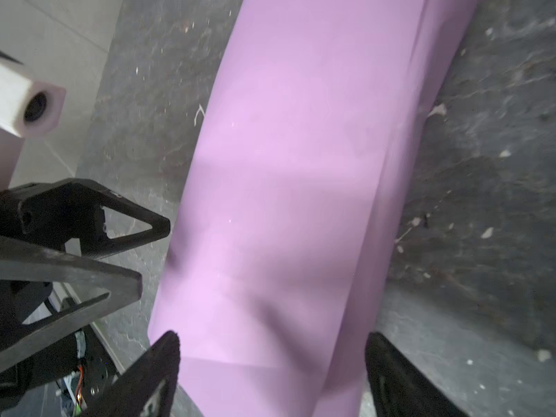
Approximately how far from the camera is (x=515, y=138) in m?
0.139

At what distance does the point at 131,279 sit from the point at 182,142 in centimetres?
21.9

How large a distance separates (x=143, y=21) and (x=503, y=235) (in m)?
0.560

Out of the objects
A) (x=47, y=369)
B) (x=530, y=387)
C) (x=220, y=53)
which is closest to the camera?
(x=530, y=387)

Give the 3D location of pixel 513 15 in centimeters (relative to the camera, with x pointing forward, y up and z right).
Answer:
(14.7, 11.2, 14.5)

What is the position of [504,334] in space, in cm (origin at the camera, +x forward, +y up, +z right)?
(13.1, -6.5, 12.6)

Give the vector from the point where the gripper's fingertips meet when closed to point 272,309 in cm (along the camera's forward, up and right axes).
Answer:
(2.4, 0.2, 0.0)

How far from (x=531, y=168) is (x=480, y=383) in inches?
4.64

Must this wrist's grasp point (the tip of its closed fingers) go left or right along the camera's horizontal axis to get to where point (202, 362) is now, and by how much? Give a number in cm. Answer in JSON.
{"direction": "left", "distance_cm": 4.2}

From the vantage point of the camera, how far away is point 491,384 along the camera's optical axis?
13.2cm

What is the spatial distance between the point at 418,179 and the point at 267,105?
112 millimetres

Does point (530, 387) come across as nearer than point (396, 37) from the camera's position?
No

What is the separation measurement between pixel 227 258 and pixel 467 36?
8.16 inches

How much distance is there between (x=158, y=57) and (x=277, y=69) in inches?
13.03

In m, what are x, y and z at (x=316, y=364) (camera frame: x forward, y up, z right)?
(0.108, -0.068, 0.018)

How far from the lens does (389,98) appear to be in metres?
0.103

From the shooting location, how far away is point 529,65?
0.140 meters

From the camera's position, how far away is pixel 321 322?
0.108 metres

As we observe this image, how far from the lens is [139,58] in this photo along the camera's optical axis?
15.77 inches

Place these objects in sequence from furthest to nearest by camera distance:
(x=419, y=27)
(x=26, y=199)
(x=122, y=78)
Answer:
(x=122, y=78) > (x=26, y=199) > (x=419, y=27)

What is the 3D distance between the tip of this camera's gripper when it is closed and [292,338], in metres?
0.023

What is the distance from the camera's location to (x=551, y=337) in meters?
0.123

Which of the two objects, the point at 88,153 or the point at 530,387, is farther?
the point at 88,153

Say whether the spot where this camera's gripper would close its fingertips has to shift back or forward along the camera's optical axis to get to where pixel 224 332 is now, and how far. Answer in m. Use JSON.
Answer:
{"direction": "forward", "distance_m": 0.037}

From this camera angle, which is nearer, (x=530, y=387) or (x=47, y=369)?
(x=530, y=387)

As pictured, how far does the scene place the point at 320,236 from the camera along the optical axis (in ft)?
0.363

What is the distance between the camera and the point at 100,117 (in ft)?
1.485
